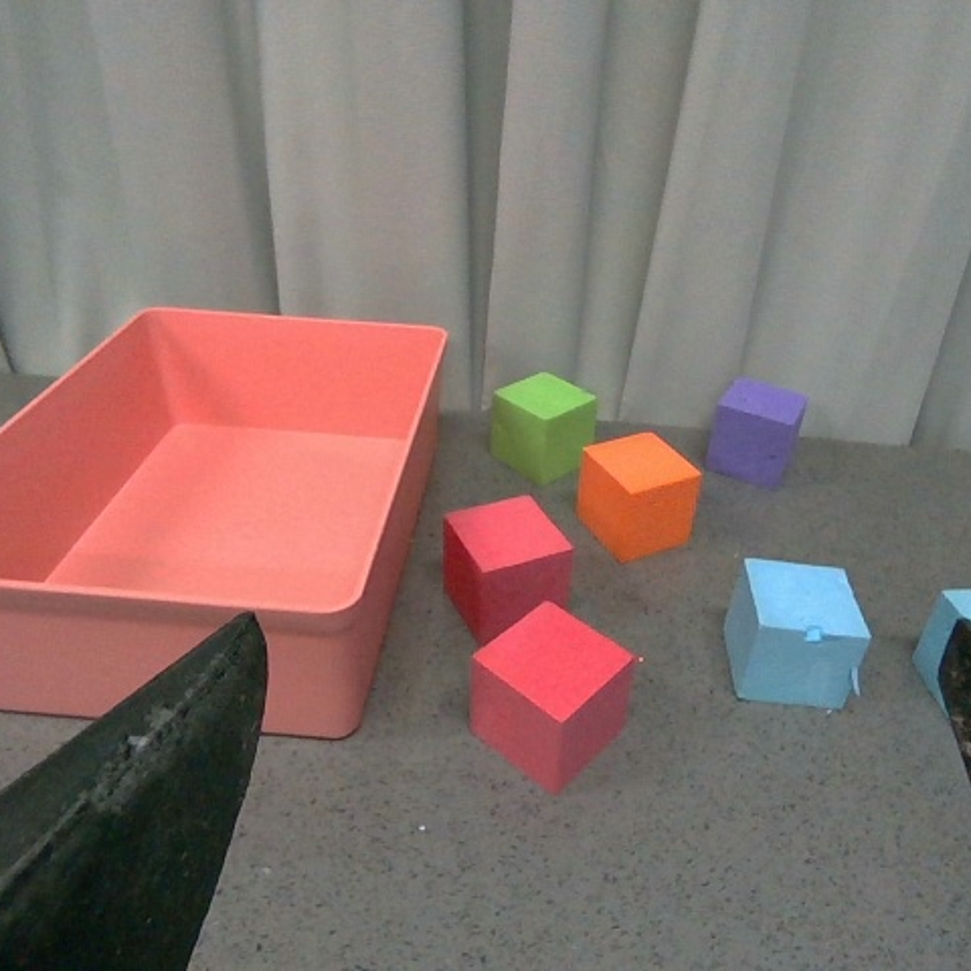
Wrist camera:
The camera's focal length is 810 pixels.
Give the straight-line distance between the blue block at (796,626) and the tool tip. Report lengths in millimeters. Roughly is fine. Just the number.

360

